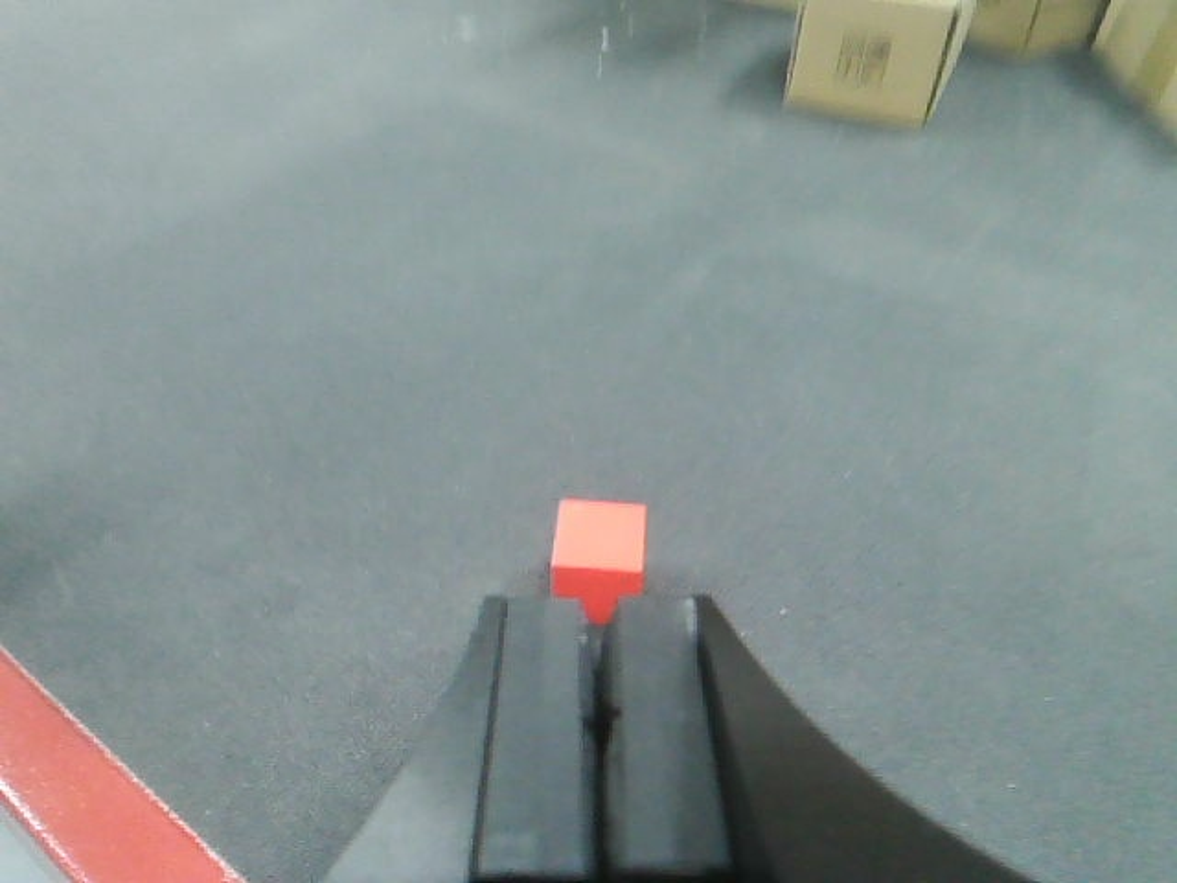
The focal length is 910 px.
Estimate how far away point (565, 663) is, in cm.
10.2
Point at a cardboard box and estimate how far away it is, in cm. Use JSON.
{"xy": [872, 59], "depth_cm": 68.7}
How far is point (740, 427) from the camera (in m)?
0.455
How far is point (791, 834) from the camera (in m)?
0.073
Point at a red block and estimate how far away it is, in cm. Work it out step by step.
Pixel: (598, 550)
Opposite edges: (553, 559), (644, 565)
Size in pixels = sqrt((644 - 553)^2 + (565 - 559)^2) = 91 px
Actual size: about 3.5 cm
Distance from the camera = focal length * actual size / size in pixels = 910 * 3.5 / 91 = 35.0 cm
